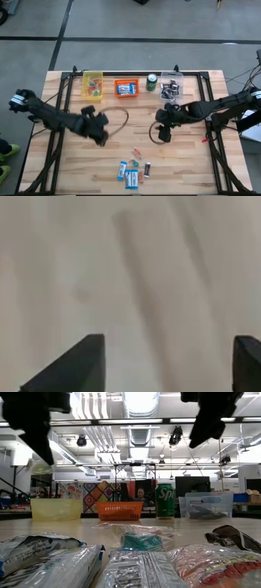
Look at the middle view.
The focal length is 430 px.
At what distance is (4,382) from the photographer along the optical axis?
0.899 ft

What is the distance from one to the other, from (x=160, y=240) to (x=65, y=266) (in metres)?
0.065

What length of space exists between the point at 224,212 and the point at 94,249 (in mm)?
89

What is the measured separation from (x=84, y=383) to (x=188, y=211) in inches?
8.78

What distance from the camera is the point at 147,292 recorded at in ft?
0.907

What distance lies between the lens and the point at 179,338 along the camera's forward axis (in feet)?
0.878

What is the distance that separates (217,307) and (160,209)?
0.075m

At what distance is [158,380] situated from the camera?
10.38 inches

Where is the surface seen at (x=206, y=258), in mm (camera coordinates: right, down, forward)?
(49, -23, 277)

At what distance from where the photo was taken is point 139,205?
0.951ft

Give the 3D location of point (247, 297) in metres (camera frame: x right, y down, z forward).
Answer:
(0.073, 0.002, 0.269)

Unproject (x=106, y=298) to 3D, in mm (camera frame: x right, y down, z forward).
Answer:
(-15, 3, 279)

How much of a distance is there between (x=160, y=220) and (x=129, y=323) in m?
0.072

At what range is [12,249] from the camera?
0.293m

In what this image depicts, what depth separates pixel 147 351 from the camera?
26.8 centimetres

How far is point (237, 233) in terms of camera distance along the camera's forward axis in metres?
0.278

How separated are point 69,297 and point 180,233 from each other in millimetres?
83

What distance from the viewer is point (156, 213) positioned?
0.287 meters
